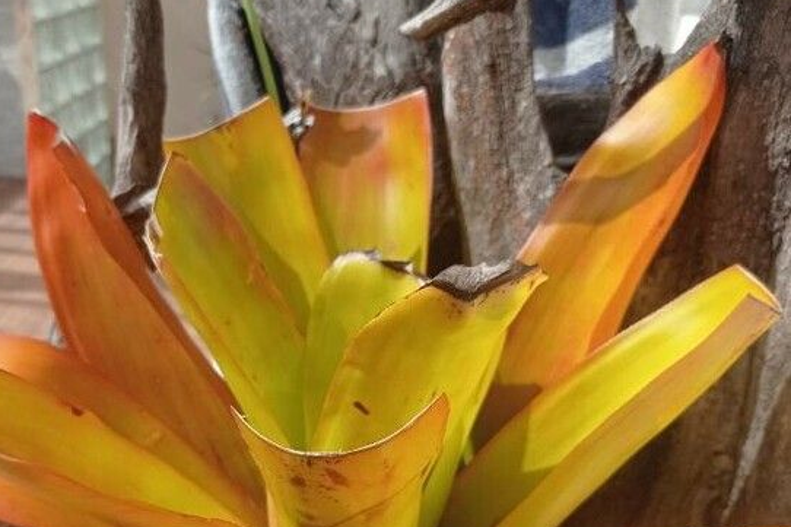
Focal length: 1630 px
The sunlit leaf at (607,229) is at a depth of 0.887m.
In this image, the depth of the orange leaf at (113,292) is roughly 0.878m.
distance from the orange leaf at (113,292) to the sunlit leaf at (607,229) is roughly 0.271m
